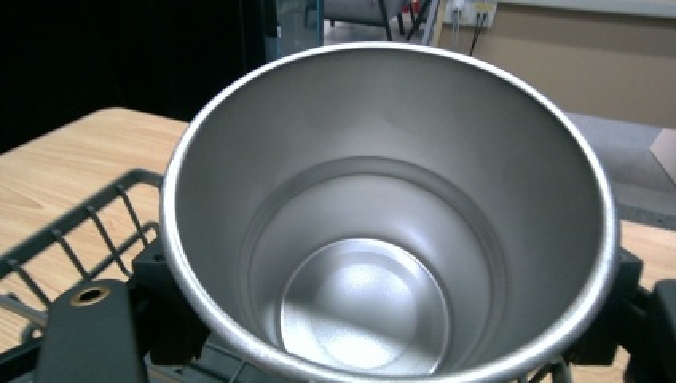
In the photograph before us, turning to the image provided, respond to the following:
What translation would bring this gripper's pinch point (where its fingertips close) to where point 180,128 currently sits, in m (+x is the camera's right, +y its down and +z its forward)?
(-0.215, -0.093, 0.344)

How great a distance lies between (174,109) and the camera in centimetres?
139.1

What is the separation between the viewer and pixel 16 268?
0.154m

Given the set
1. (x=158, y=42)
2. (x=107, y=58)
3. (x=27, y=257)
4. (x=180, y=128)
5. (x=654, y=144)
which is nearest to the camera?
(x=27, y=257)

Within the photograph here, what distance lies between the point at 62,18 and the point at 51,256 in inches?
41.33

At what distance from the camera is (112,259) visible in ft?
0.667

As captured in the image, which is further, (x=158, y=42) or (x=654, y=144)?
(x=654, y=144)

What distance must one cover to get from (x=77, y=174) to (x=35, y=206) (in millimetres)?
54

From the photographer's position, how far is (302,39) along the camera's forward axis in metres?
1.649

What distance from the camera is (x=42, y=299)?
0.556ft

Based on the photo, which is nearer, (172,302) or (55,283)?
(172,302)

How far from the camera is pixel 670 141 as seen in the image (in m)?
1.711

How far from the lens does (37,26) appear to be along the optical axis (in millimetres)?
937

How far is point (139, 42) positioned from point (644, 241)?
1.431m

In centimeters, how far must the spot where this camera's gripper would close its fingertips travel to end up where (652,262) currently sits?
32.7

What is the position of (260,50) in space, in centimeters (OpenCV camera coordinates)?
(-28.6, -53.6, 130.1)

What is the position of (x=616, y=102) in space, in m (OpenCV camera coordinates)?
(1.060, -0.339, 1.300)

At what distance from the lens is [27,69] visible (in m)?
0.942

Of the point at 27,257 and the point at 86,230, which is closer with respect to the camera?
the point at 27,257

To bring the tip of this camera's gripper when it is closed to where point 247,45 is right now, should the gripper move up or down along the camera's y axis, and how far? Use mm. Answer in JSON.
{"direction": "up", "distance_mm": 544}

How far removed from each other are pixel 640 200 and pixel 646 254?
1574 millimetres

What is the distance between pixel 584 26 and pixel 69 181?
1.507 m

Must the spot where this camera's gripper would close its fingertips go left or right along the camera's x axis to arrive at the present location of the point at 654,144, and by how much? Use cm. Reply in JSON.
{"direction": "right", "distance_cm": 165.9}

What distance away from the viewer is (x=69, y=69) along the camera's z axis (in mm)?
1038

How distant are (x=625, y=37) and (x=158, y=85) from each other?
1.672m

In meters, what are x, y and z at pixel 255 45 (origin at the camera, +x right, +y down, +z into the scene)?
(-0.299, -0.545, 1.279)

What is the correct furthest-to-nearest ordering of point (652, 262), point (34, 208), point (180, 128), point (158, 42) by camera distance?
point (158, 42) > point (180, 128) > point (34, 208) > point (652, 262)
